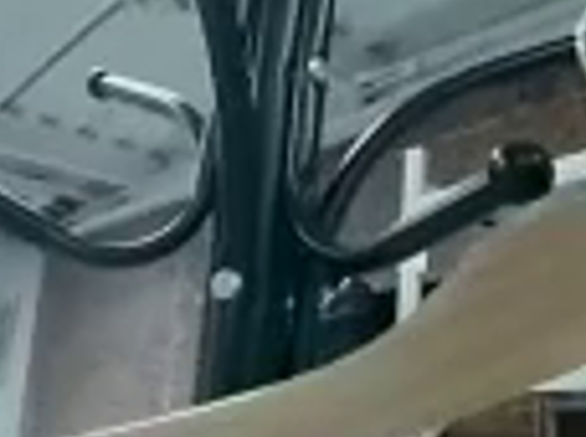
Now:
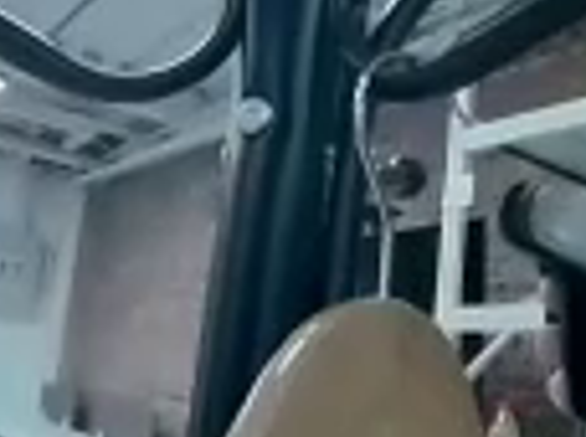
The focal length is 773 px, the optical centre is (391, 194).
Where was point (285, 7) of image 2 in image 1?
[248, 190]
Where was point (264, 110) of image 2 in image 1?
[234, 279]
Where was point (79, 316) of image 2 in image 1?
[39, 381]
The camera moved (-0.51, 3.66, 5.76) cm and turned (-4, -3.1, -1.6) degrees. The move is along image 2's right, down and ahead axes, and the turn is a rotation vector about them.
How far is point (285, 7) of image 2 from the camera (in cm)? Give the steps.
In image 1: (248, 190)
Lens distortion: small
Corrected for the turn = (248, 190) rotated by (4, 3.1, 1.6) degrees = (291, 133)
Disparity in y = 133 - 7 = 126 px
Pixels from centre = 133 - 194 = -61 px
Depth = (focal length * move down - pixels from centre * move ahead) / disparity = (773 * 3.66 - (-61) * 5.76) / 126 = (2829.18 - (-351.36)) / 126 = 3180.54 / 126 = 25.2 cm
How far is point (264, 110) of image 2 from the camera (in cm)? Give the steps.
In image 1: (234, 279)
Lens distortion: small
Corrected for the turn = (234, 279) rotated by (4, 3.1, 1.6) degrees = (276, 220)
Disparity in y = 220 - 110 = 110 px
Pixels from centre = 220 - 194 = 26 px
Depth = (focal length * move down - pixels from centre * move ahead) / disparity = (773 * 3.66 - 26 * 5.76) / 110 = (2829.18 - 149.76) / 110 = 2679.42 / 110 = 24.4 cm
